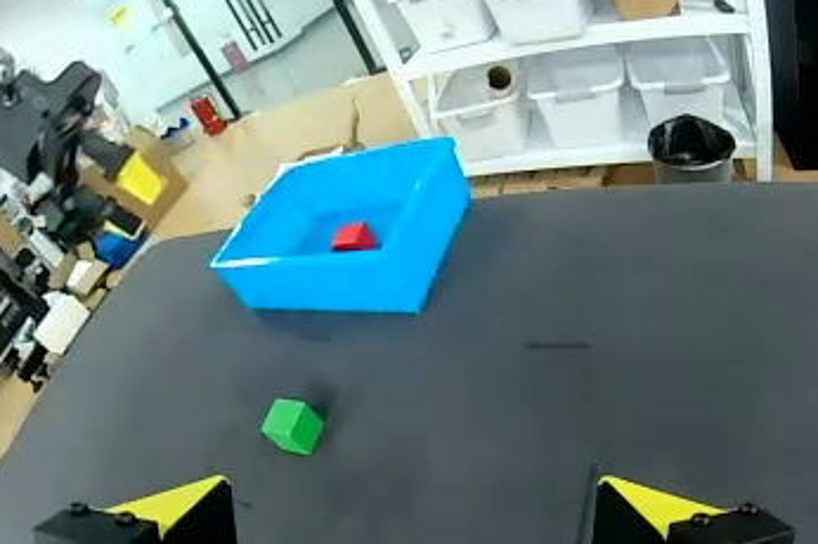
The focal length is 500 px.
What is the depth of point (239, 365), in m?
0.465
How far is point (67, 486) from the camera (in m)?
0.443
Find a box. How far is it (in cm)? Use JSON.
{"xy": [277, 277], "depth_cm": 44.6}
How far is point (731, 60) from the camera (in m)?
1.279
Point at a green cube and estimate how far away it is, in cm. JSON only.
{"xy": [291, 429], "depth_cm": 34.4}
